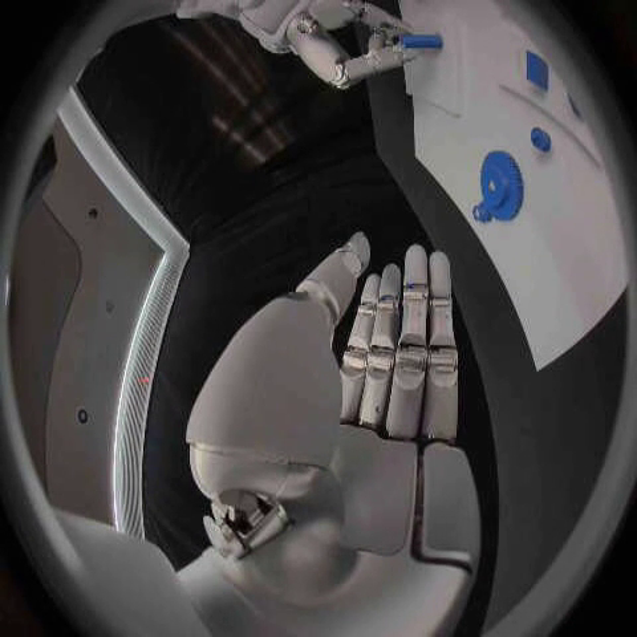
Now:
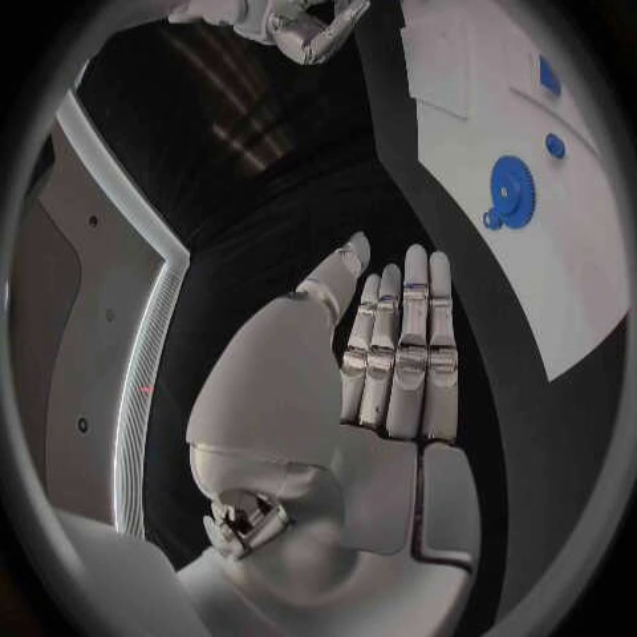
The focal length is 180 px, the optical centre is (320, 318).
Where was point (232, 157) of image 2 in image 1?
[232, 149]
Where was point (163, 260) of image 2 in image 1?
[163, 252]
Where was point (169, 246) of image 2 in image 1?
[168, 237]
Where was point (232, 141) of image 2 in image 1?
[233, 133]
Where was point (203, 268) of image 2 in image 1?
[203, 260]
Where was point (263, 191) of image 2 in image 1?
[263, 184]
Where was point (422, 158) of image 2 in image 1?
[419, 154]
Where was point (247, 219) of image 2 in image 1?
[247, 211]
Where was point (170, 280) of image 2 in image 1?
[170, 271]
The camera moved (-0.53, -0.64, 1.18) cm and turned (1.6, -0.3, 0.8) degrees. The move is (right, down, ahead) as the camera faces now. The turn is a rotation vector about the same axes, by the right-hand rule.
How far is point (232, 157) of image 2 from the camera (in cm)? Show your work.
In image 1: (232, 149)
Lens distortion: too large to triangulate
Depth by eye: about 100.9 cm
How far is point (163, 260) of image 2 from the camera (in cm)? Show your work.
In image 1: (163, 252)
Lens distortion: too large to triangulate
Depth by eye: about 127.4 cm
